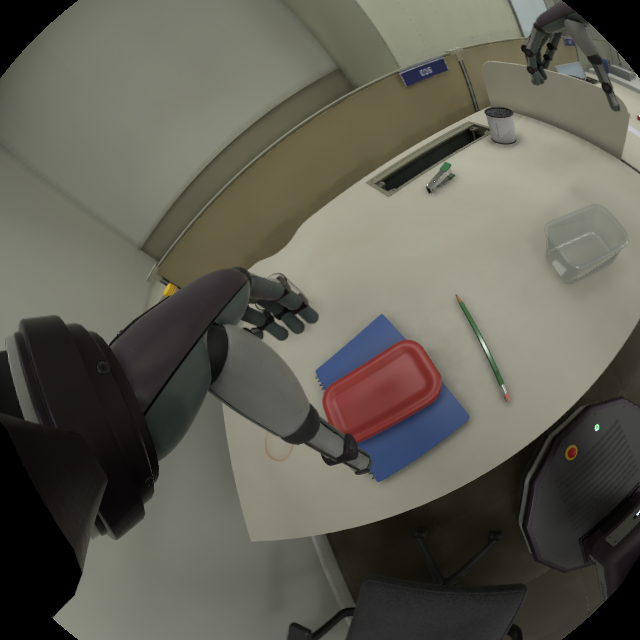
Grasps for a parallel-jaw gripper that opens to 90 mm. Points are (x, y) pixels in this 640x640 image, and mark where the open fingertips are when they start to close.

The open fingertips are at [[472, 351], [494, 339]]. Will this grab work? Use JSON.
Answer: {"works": true}

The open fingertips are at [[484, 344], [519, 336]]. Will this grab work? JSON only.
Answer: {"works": false, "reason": "finger_hits_object"}

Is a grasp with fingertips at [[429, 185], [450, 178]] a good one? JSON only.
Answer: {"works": false, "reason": "finger_hits_object"}

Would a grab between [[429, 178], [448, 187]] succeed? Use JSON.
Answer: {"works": true}

